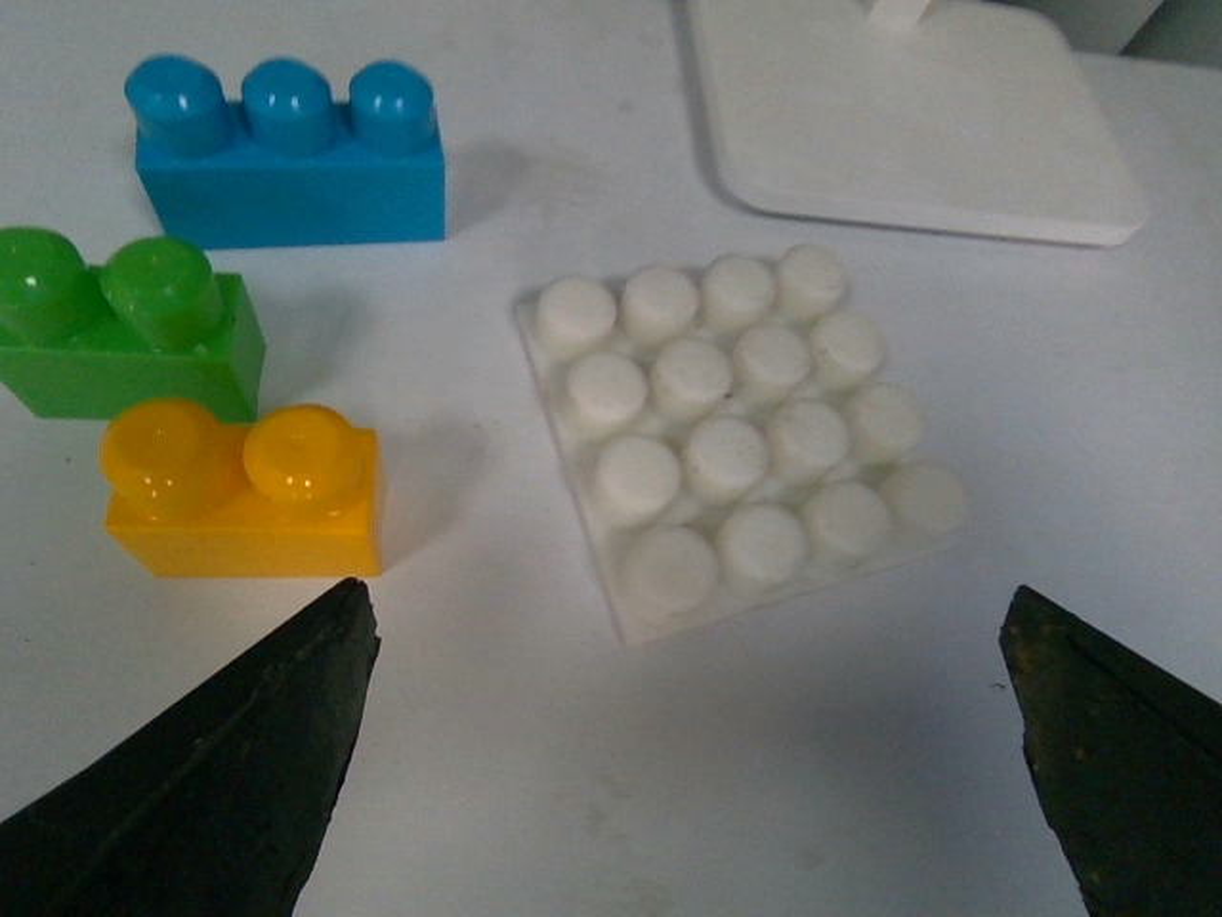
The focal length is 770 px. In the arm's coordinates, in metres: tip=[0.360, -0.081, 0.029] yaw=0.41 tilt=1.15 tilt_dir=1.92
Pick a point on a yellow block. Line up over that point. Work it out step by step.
Yellow block: at (245, 490)
Spot straight below the gripper: (560, 822)
Error right in the picture ≈ -0.088 m
Error up in the picture ≈ 0.062 m
Picture right, in the arm's axes = (cos(yaw), sin(yaw)) = (cos(0.41), sin(0.41)) = (0.917, 0.399)
Picture up, in the arm's axes = (-sin(yaw), cos(yaw)) = (-0.399, 0.917)
Move = error right · picture right + error up · picture up = -0.088 · (0.917, 0.399) + 0.062 · (-0.399, 0.917) = (-0.105, 0.022) m
Goal = tip + move = (0.360, -0.081) + (-0.105, 0.022) = (0.255, -0.059) m
Distance to move = √((-0.105)² + 0.022²) = 0.107 m
Lined up to begin with (within 0.02 m)? 0.107 ≥ 0.02, so no
